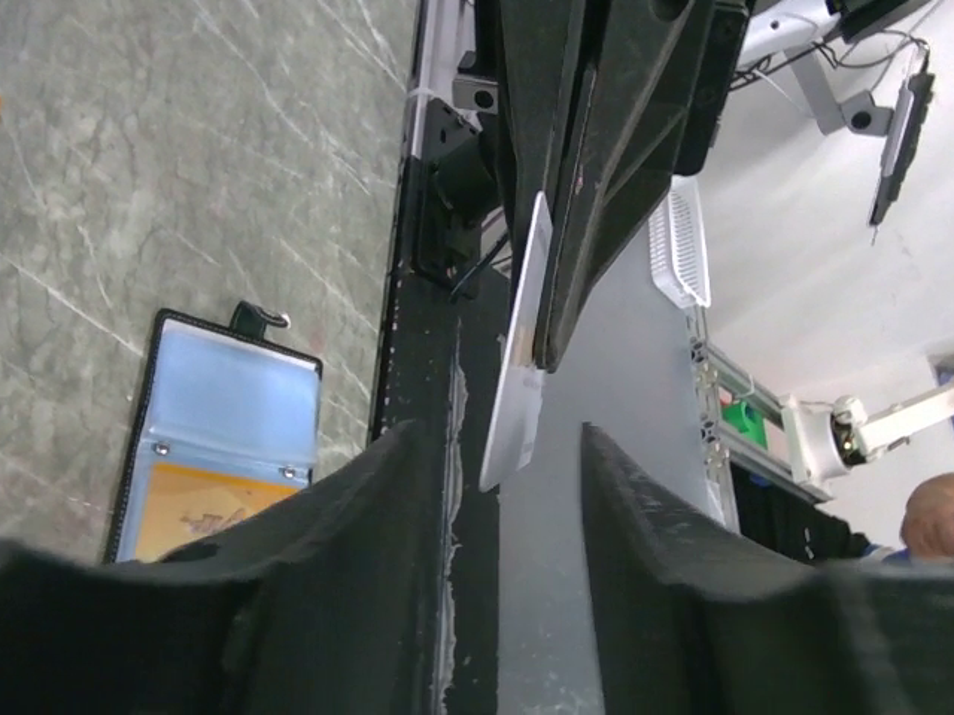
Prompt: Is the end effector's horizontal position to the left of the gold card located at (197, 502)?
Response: No.

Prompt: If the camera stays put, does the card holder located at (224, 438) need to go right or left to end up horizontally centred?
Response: Right.

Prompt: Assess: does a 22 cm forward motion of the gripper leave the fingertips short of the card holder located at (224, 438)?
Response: No.

